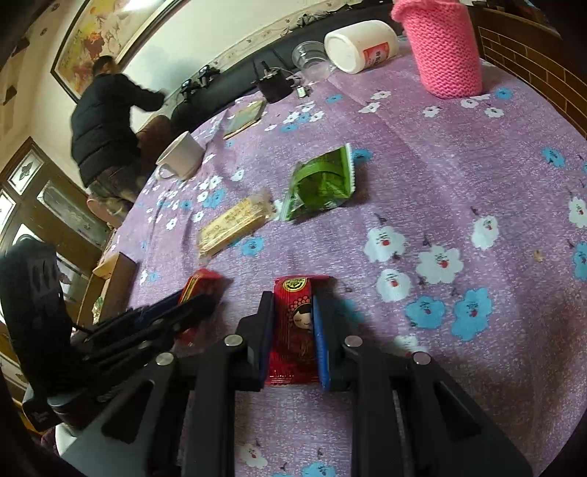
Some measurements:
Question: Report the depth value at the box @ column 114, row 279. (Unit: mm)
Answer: 258mm

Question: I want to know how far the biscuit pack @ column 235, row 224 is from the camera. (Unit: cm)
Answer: 19.9cm

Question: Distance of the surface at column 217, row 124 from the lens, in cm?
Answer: 47.6cm

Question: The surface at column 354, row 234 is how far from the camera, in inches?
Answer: 5.5in

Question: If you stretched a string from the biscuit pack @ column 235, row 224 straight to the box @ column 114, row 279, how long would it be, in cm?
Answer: 23.4cm

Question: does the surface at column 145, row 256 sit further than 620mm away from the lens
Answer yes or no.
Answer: no

